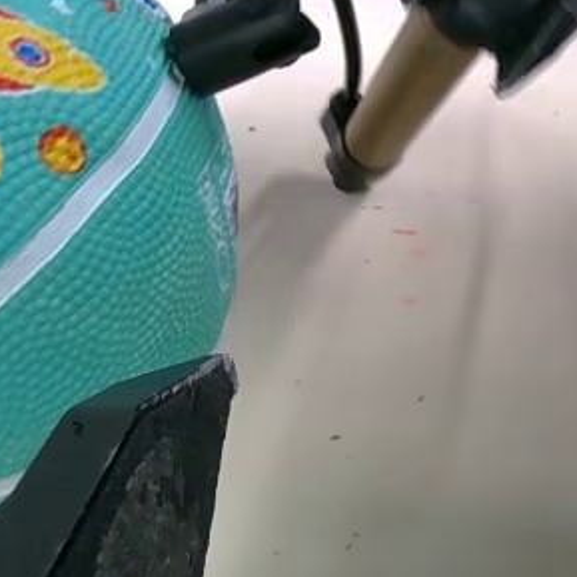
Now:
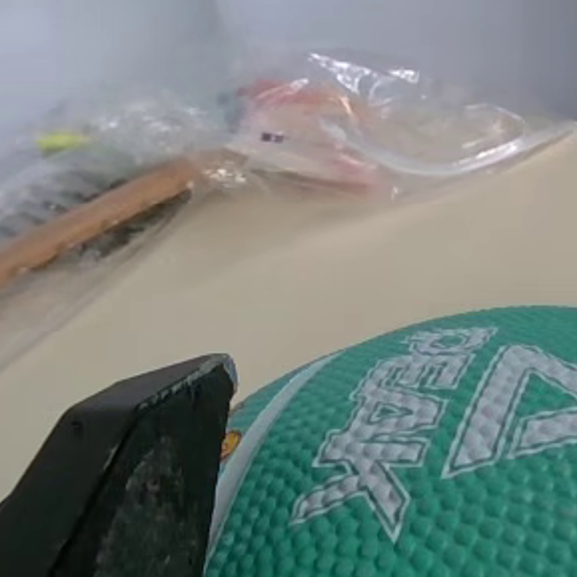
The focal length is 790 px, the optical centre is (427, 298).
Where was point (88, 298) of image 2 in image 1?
out of view
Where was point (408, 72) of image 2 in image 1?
out of view
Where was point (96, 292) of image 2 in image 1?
out of view
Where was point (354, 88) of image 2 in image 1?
out of view
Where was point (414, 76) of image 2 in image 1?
out of view
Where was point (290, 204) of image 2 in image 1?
out of view
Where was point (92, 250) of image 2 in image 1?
out of view
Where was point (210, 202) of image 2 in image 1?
out of view
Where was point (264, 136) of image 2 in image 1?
out of view
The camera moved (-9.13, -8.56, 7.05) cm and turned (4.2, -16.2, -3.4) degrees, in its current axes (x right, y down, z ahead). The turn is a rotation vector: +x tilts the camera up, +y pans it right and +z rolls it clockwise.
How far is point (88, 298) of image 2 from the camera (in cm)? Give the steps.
Same point in image 1: out of view, so can't triangulate
Depth by eye ≈ 44.9 cm
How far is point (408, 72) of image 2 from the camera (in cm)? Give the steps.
Same point in image 1: out of view, so can't triangulate
Depth by eye ≈ 69.5 cm
